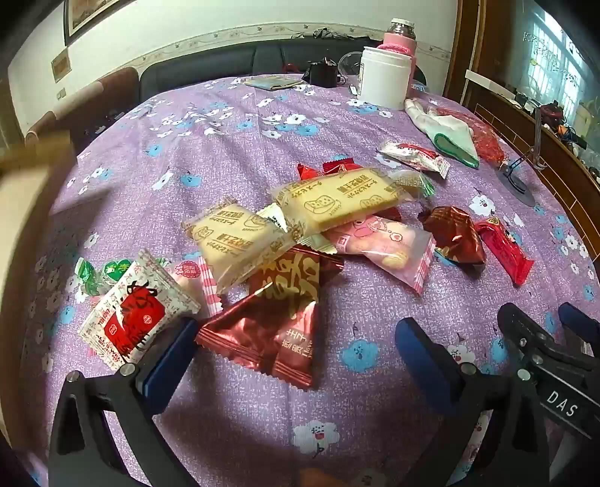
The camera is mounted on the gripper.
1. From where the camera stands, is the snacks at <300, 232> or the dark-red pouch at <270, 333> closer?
the dark-red pouch
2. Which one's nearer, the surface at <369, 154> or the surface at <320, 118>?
the surface at <369, 154>
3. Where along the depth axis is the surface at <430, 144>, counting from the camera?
roughly 23.6cm
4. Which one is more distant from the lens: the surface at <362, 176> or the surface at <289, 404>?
the surface at <362, 176>
